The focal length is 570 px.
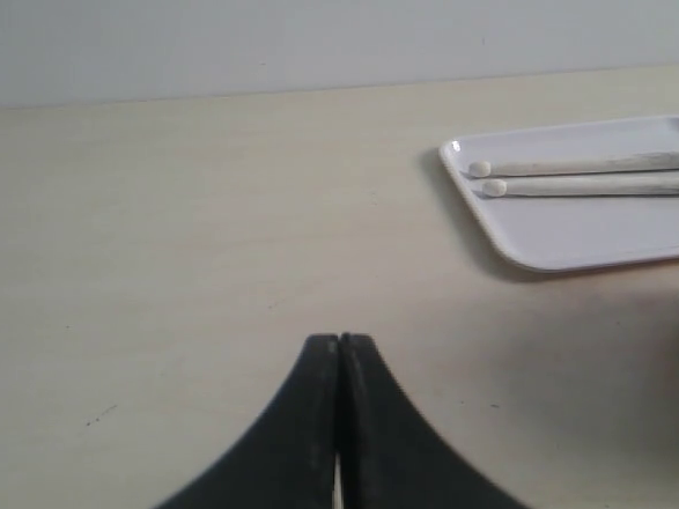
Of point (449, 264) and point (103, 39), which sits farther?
point (103, 39)

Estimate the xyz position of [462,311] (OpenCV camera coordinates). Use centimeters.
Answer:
(8.0, 3.7, 37.5)

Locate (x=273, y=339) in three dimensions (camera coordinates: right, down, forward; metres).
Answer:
(-0.042, 0.053, 0.362)

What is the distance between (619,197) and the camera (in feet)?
1.55

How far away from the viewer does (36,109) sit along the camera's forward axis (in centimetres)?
64.7

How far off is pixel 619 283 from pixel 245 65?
453 mm

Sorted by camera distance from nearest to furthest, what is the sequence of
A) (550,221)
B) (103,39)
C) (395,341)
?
(395,341), (550,221), (103,39)

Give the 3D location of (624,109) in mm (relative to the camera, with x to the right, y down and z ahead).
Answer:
(297, -152, 593)

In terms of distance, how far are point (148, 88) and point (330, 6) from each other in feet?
0.74

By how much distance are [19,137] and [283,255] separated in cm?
35.8

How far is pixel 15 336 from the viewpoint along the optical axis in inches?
14.64

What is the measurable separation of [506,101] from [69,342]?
49.1cm

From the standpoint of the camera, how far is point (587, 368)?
0.34m

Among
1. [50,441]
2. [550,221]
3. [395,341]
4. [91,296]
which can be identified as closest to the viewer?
[50,441]

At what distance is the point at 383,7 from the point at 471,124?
166 millimetres

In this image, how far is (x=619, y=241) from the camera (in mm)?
425

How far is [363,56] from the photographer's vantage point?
65.0 cm

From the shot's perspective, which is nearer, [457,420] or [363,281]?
[457,420]

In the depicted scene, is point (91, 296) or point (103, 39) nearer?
point (91, 296)

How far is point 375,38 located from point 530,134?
0.21 metres

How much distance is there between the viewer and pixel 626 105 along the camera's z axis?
0.60 metres

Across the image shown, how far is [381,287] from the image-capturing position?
39.5cm

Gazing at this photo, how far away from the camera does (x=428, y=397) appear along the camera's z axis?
0.33m
